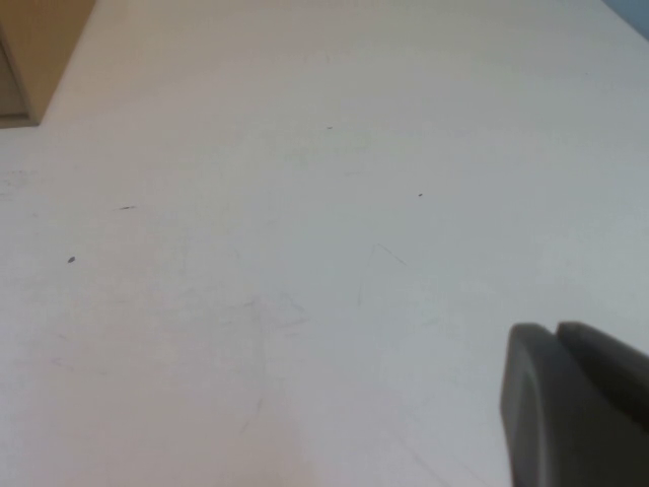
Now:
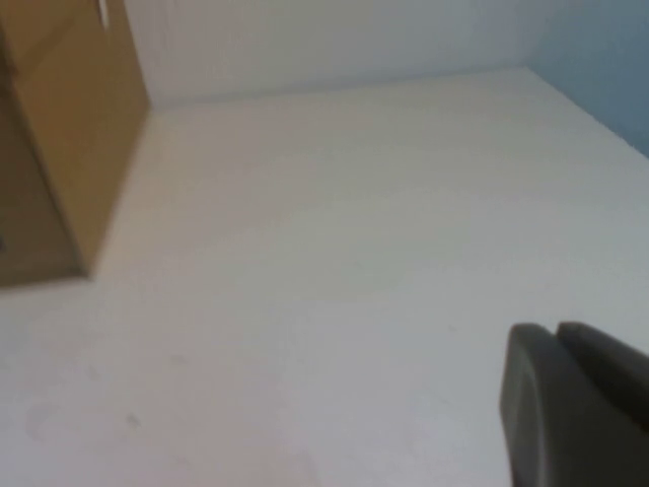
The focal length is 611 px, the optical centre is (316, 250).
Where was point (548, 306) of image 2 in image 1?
[528, 186]
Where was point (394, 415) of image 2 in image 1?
[363, 286]
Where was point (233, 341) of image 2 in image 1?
[197, 207]
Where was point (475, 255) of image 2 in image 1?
[457, 131]
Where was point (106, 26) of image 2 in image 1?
out of view
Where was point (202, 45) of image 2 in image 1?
out of view
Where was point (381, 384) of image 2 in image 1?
[351, 255]
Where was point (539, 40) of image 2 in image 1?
out of view
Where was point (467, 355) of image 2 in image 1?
[442, 231]
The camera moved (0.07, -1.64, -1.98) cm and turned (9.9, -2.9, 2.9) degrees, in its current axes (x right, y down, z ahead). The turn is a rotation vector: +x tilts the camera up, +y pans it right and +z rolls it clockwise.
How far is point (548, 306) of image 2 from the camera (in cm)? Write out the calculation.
Same point in image 1: (528, 186)
Lens distortion: small
With the camera's turn undone = (528, 186) rotated by (-9.9, 2.9, -2.9) degrees = (561, 280)
Shift in y = 280 − 306 = -26 px
Pixels from centre = 280 − 250 = 30 px
Depth = (focal length × move down − pixels from centre × move ahead) ÷ shift = (611 × (-1.64) − 30 × (-1.98)) ÷ (-26) = (-1002.04 − (-59.4)) ÷ (-26) = -942.64 ÷ (-26) = 36.3 cm
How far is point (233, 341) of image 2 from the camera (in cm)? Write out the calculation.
Same point in image 1: (197, 207)
Lens distortion: small
With the camera's turn undone = (197, 207) rotated by (-9.9, 2.9, -2.9) degrees = (229, 318)
Shift in y = 318 − 341 = -23 px
Pixels from centre = 318 − 250 = 68 px
Depth = (focal length × move down − pixels from centre × move ahead) ÷ shift = (611 × (-1.64) − 68 × (-1.98)) ÷ (-23) = (-1002.04 − (-134.64)) ÷ (-23) = -867.4 ÷ (-23) = 37.7 cm
